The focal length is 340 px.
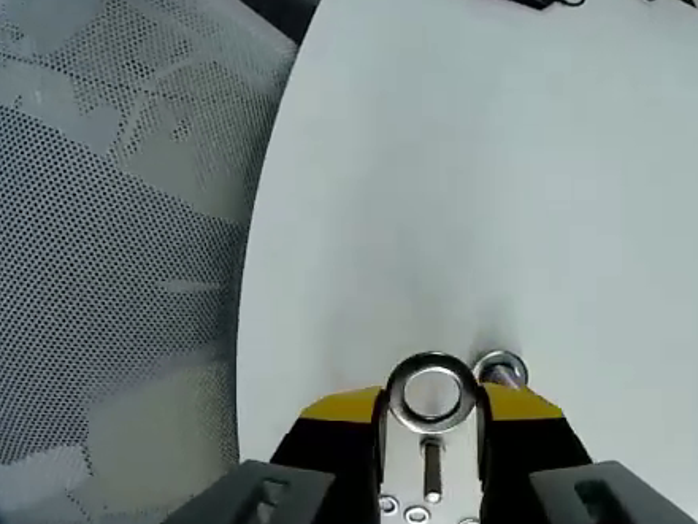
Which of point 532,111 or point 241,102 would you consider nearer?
point 532,111

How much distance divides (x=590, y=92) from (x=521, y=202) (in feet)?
0.39

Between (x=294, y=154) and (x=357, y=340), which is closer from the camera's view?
(x=357, y=340)

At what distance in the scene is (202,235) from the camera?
24.7 cm

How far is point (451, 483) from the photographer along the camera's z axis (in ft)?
0.62

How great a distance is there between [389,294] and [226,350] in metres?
0.16

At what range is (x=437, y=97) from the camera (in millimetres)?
215

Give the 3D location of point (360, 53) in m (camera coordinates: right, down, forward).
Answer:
(0.003, -0.167, 0.234)

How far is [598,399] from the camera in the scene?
0.17 meters

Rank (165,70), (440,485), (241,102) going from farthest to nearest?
(241,102)
(165,70)
(440,485)

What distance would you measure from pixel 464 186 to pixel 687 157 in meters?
0.21

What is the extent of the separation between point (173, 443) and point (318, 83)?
0.34 metres

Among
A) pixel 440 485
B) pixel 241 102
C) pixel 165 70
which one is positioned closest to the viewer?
pixel 440 485

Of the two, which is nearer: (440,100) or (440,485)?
(440,485)

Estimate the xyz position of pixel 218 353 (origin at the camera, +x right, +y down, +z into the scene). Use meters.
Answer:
(-0.115, 0.078, 0.266)

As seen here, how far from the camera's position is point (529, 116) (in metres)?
0.20

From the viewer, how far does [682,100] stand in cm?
15.8

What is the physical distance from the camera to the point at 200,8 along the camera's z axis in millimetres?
179

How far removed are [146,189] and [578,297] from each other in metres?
0.30

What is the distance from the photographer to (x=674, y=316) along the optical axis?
156 millimetres

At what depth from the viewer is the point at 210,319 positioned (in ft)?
0.85

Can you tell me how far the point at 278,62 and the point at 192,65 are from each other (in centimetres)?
8.0

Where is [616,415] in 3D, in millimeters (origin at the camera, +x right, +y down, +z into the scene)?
(182, 116, 164)
